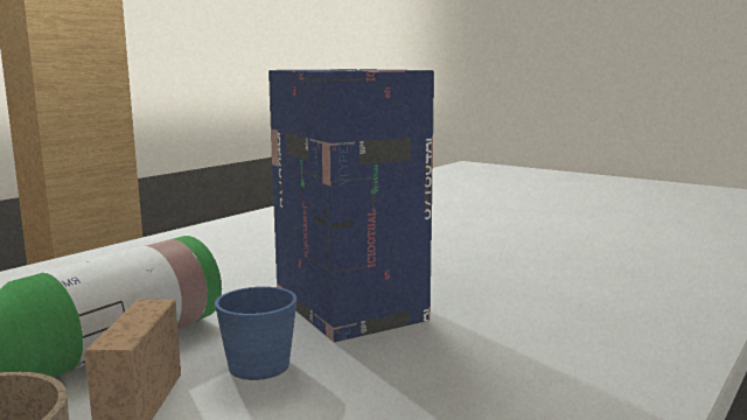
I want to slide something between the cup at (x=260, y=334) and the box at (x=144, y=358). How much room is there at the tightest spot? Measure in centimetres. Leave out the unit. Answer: 2.5
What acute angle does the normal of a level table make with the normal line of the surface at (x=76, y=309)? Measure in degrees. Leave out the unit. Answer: 62
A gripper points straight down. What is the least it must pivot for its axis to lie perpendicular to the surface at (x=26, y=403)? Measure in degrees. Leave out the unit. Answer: 89
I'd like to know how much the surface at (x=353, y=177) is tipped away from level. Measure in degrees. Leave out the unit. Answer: 90
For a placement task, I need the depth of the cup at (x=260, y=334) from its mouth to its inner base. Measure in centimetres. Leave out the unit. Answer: 4.5
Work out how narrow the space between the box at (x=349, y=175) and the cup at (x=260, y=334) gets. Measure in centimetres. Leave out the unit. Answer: 3.5
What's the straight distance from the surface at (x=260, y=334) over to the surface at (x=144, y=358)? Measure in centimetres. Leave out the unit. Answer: 7.7
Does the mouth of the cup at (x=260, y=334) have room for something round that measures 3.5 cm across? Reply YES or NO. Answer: YES
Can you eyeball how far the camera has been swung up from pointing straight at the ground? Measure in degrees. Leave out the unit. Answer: 77
